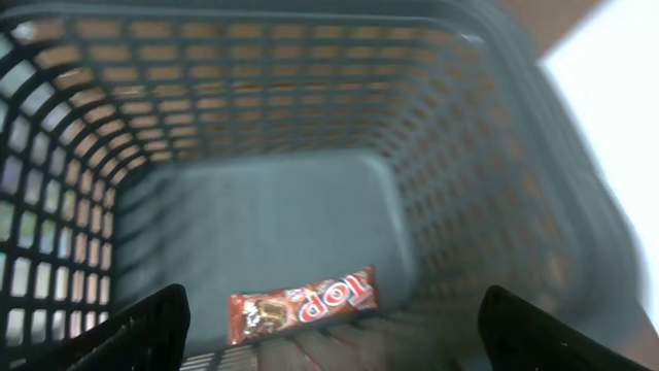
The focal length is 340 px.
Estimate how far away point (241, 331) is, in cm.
37.1
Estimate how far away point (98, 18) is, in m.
0.234
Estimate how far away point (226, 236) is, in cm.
41.0
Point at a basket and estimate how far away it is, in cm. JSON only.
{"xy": [257, 145], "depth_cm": 42.4}
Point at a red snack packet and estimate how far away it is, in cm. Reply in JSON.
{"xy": [266, 313], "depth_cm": 38.1}
